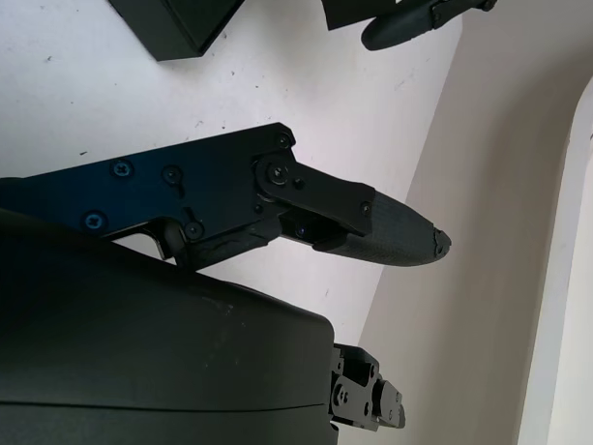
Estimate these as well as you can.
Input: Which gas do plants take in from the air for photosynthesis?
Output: Carbon dioxide.
Input: Depth of the spot at 92,70 from the viewer?
Output: Around 20.4 cm.
Input: what depth is the spot at 520,247 at
Output: About 62.7 cm.
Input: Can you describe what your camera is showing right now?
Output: I see black mechanical parts, including jointed, finger-like pieces with tapered tips, above a pale, speckled surface.
Input: From this vantage point, how far off is the point at 169,14?
Output: About 18.8 cm from the camera.
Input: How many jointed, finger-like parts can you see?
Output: I can see three of them.
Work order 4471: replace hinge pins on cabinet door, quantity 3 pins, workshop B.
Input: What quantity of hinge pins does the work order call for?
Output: It calls for 3 pins.
